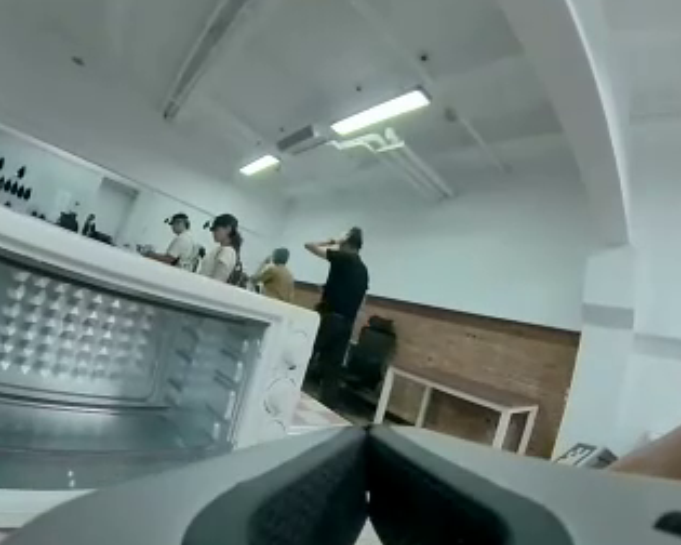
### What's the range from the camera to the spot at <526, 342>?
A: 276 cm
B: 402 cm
A

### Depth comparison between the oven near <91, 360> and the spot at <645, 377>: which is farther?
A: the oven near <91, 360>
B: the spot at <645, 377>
B

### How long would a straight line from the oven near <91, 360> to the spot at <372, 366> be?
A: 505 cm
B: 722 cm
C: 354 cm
C

